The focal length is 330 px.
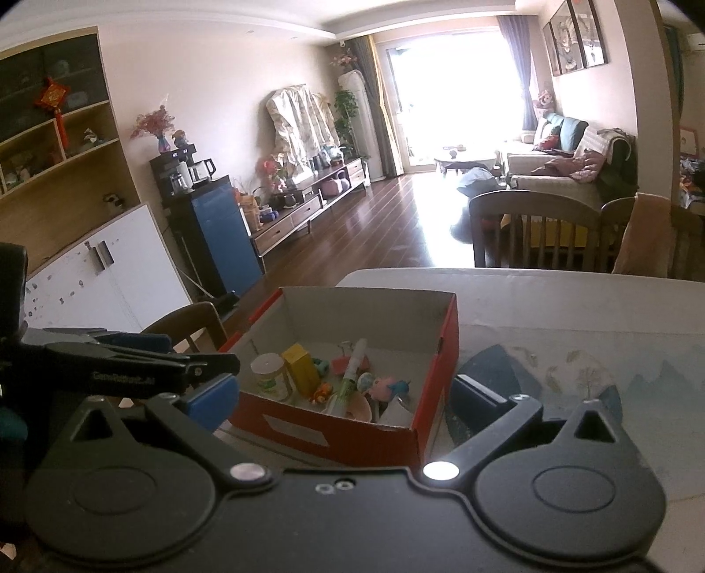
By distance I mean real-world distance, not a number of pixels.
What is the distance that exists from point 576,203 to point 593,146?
1.384 m

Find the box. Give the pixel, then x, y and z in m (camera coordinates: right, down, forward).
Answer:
(335, 430), at (-0.009, 0.119, 0.293)

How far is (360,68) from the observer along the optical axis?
390.2cm

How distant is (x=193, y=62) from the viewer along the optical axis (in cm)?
205.0

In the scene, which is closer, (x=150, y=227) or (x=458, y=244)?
(x=150, y=227)

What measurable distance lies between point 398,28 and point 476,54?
1.167 m

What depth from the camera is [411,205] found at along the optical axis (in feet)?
11.205

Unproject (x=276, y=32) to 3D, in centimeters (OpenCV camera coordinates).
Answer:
(-76.4, -302.5, 269.7)

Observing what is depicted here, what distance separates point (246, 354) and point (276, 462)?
0.161m

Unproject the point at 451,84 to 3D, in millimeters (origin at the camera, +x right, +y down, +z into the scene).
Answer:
(1498, -3066, 3690)

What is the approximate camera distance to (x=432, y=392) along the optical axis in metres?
0.302

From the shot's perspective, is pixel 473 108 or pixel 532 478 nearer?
pixel 532 478

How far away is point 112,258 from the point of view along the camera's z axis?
151.4cm

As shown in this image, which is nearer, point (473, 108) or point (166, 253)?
point (166, 253)

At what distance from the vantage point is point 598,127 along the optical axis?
1.558 m

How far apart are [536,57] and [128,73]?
4646mm

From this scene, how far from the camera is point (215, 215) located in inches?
85.09

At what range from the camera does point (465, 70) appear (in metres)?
3.485
